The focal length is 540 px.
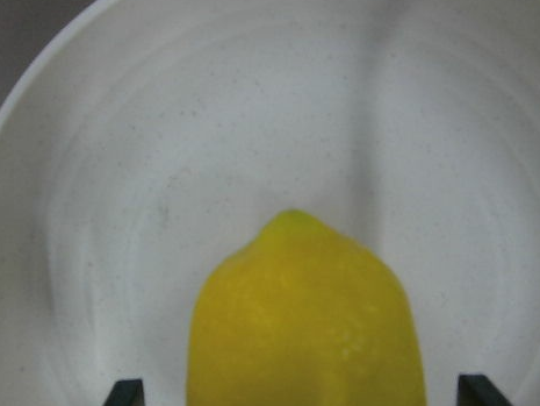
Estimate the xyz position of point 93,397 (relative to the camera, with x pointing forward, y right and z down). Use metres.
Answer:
(0.171, -0.056, 0.062)

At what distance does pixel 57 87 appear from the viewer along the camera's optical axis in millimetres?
139

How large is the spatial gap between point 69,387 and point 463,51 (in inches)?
6.01

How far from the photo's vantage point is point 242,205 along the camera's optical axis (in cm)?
16.2

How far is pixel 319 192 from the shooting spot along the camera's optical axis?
16.0 cm

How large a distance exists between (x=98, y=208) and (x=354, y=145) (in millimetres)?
78

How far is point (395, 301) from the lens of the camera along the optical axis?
0.139 metres

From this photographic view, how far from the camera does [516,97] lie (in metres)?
0.148

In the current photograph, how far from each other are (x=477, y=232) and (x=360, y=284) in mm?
55

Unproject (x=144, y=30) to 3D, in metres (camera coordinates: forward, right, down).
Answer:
(0.139, -0.032, -0.044)

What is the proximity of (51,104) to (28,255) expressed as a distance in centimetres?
4.6

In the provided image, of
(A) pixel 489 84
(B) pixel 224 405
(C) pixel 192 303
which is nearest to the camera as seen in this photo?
(B) pixel 224 405

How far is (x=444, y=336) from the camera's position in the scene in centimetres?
16.9

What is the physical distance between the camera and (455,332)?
16.8 cm

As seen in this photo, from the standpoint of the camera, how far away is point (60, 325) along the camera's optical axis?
0.166m

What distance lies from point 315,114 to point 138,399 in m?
0.091

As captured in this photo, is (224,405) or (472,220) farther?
(472,220)

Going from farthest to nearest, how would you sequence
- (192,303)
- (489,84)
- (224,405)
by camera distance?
(192,303) → (489,84) → (224,405)

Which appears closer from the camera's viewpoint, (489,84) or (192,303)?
(489,84)

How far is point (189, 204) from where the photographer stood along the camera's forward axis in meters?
0.162

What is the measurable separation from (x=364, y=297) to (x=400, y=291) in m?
0.033

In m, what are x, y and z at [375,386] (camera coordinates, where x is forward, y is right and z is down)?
(0.123, 0.024, 0.041)

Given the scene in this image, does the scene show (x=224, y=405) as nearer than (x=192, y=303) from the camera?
Yes
